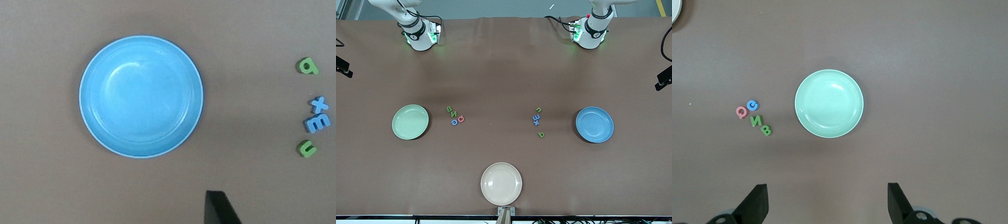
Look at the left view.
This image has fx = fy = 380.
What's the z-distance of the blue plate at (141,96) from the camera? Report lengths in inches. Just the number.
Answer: 24.6
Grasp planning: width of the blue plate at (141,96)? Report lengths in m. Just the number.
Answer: 0.202
